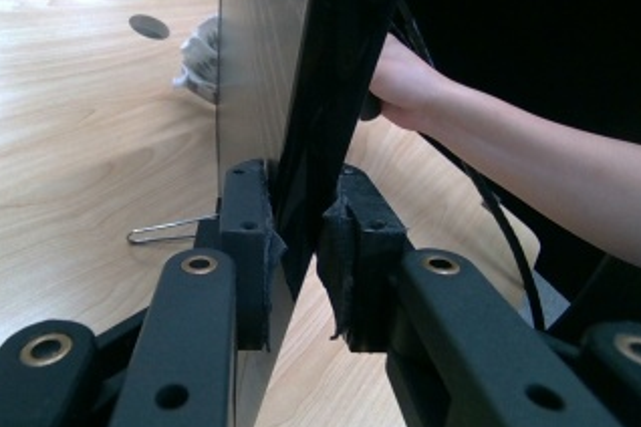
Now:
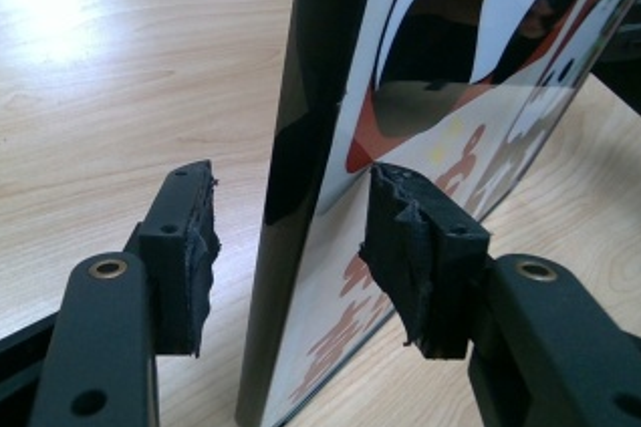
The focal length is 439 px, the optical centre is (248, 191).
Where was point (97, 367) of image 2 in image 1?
on the gripper
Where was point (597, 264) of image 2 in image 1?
hidden
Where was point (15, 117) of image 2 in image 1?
out of view
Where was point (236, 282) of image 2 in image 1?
hidden
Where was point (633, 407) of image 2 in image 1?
on the gripper
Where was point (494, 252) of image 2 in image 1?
hidden
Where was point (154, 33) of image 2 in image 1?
out of view
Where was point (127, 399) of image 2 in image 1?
on the gripper
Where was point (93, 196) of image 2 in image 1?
out of view
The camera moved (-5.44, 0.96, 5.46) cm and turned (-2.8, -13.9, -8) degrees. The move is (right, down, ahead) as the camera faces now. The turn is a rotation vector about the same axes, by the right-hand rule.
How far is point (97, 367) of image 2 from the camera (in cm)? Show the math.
Same point in image 1: it moves with the camera, so can't triangulate
Depth ≈ 5.3 cm
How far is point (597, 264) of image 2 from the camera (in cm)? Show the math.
Same point in image 1: hidden, so can't triangulate
Depth ≈ 33.2 cm
